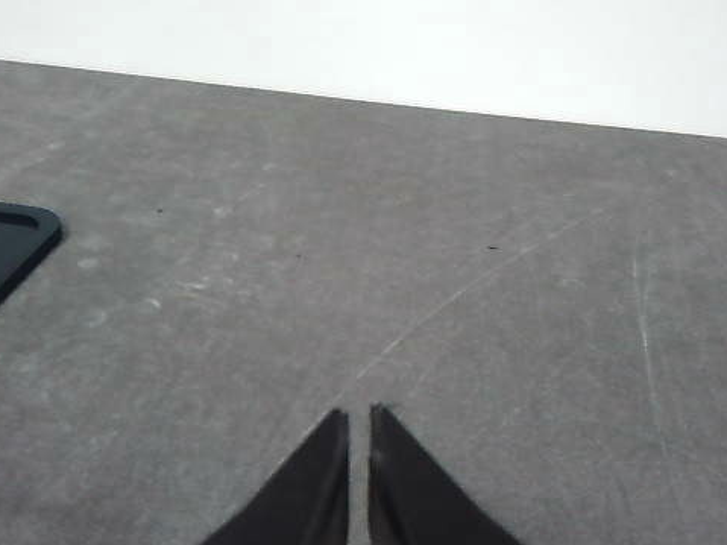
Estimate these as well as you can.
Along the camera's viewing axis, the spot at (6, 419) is 29.2 cm out.
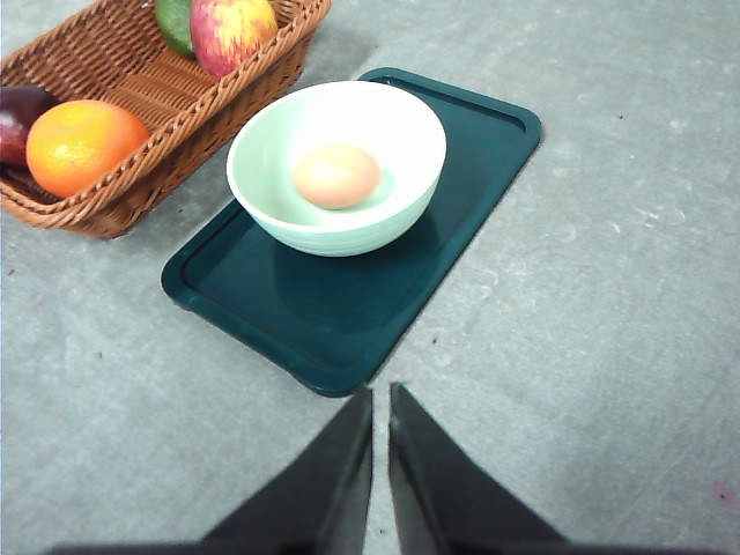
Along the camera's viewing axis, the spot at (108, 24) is 44.7 cm out.
